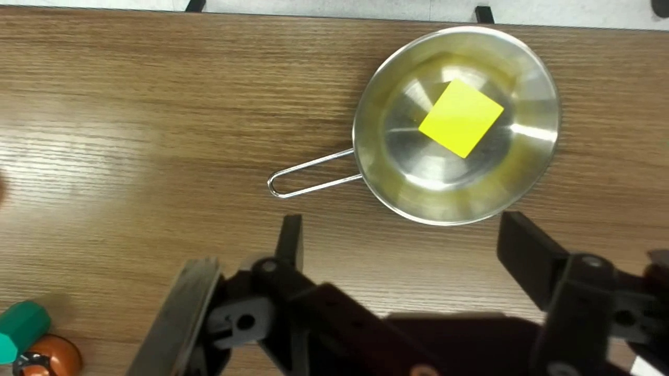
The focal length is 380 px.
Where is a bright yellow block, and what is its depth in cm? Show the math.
Pixel: (461, 118)
Opposite edges: (442, 144), (479, 91)
Apparent size = √((479 − 442)² + (144 − 91)²) = 65 px
Actual size ≈ 4.1 cm
Depth = focal length × actual size ÷ apparent size = 380 × 4.1 ÷ 65 = 24.0 cm
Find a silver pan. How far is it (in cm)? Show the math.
Pixel: (445, 189)
Opposite edges: (366, 86), (494, 214)
Apparent size = √((494 − 366)² + (214 − 86)²) = 181 px
Actual size ≈ 13.4 cm
Depth = focal length × actual size ÷ apparent size = 380 × 13.4 ÷ 181 = 28.1 cm
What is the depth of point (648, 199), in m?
0.29
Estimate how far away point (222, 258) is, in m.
0.33
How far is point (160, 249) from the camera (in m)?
0.33
